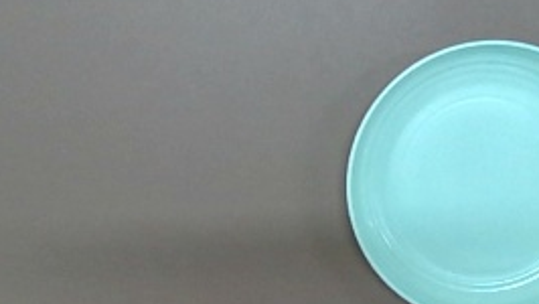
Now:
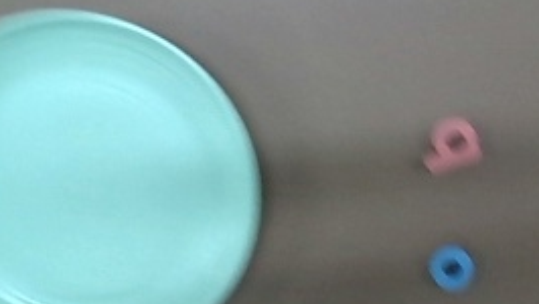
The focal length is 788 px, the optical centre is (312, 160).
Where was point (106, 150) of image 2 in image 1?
[506, 152]
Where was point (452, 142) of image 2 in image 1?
out of view
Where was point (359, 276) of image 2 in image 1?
out of view
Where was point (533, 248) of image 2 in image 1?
out of view
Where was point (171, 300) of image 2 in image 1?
out of view
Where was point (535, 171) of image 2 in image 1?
out of view
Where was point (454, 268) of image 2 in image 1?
out of view
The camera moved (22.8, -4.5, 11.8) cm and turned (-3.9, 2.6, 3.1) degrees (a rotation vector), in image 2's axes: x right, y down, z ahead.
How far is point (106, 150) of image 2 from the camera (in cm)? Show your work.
In image 1: (506, 152)
Lens distortion: small
Without the rotation = (506, 152) rotated by (3.9, -2.6, -3.1) degrees = (467, 89)
Shift in x = 467 − 106 = 361 px
Pixels from centre = 467 − 312 = 155 px
Depth = (focal length × move right − pixels from centre × move ahead) / shift = (788 × 22.8 − 155 × 11.8) / 361 = (17966.4 − 1829) / 361 = 16137.4 / 361 = 44.7 cm
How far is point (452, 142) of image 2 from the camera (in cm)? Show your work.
In image 1: out of view, so can't triangulate
Depth ≈ 45.6 cm
